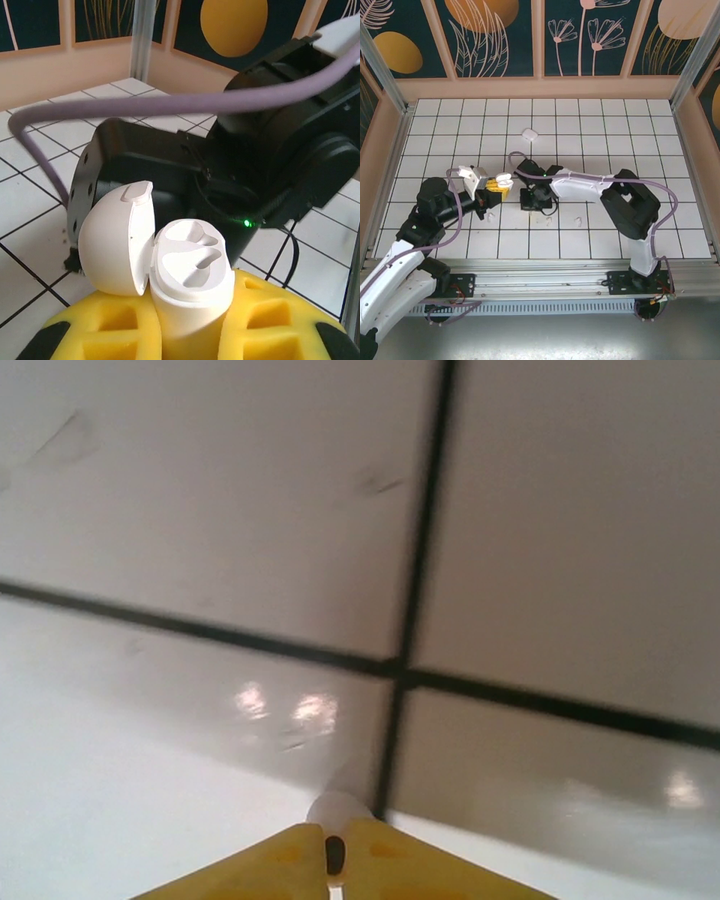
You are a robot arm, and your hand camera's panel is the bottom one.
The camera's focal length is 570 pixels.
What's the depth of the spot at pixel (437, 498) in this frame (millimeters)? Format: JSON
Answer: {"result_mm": 85}
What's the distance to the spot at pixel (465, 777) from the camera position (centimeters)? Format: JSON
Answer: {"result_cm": 9.7}
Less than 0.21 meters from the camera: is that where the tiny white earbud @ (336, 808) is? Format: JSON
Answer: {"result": true}
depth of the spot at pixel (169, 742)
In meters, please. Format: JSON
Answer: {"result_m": 0.112}
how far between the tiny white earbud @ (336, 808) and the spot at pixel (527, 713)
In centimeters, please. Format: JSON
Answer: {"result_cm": 3.8}
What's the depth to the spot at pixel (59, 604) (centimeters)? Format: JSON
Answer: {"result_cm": 10.8}
